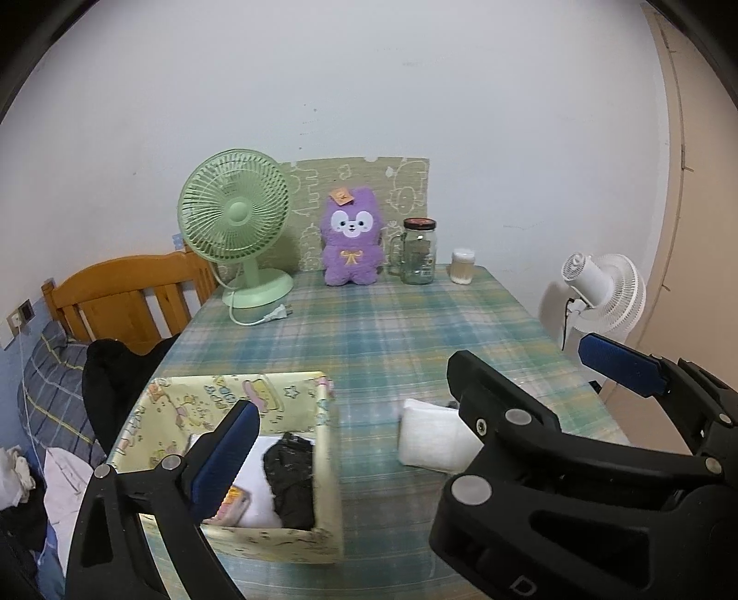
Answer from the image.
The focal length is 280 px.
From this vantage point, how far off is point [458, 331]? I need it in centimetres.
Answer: 47.3 centimetres.
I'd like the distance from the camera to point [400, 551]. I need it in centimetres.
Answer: 19.0 centimetres.
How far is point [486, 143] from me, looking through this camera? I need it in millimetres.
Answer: 567 millimetres.
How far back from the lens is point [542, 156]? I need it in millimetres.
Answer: 580 millimetres.
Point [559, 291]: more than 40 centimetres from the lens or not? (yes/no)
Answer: Yes.
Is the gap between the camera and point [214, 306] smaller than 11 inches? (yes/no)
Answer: No.
